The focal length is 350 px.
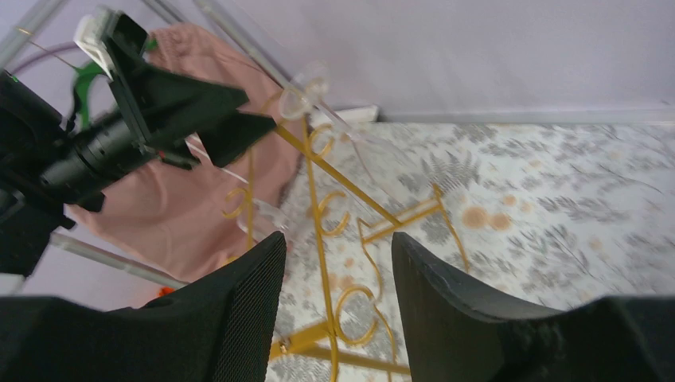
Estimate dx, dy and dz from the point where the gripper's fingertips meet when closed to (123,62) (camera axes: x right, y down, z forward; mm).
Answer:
(-172, -124, 122)

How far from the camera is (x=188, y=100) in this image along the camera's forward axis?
0.273 metres

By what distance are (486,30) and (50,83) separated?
746mm

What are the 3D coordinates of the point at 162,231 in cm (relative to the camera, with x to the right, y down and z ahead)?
(-31.3, 6.4, 60.3)

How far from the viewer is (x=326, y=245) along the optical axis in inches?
27.50

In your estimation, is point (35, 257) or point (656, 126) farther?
point (656, 126)

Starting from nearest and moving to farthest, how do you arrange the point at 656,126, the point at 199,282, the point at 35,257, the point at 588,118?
the point at 199,282 → the point at 35,257 → the point at 656,126 → the point at 588,118

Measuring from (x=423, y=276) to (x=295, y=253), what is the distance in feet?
2.185

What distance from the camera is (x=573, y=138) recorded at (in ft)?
1.686

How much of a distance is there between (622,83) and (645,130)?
0.071 metres

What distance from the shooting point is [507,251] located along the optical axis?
494 mm

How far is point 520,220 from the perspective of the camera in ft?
1.655

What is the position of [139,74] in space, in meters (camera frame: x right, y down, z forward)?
(-0.161, -0.096, 0.272)

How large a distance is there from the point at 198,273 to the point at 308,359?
10.34 inches

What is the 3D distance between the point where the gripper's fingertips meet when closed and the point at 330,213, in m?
0.587

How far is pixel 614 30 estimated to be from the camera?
0.405 m

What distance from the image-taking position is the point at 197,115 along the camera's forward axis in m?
0.273

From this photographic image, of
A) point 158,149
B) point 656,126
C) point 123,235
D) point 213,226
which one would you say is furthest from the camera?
point 213,226

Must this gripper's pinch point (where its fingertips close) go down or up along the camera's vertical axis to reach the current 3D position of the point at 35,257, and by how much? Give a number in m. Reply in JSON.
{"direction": "down", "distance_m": 0.039}

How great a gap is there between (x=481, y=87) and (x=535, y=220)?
0.801 ft

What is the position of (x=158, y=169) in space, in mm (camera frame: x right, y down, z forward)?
(-319, -45, 600)

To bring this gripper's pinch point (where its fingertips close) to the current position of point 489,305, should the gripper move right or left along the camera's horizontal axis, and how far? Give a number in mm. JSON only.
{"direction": "right", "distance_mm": 31}

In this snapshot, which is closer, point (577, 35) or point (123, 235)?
point (577, 35)

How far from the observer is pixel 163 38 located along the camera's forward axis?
0.599m

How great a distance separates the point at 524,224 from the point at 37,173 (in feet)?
1.866

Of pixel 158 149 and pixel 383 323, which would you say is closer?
pixel 158 149

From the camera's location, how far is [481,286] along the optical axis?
87 mm
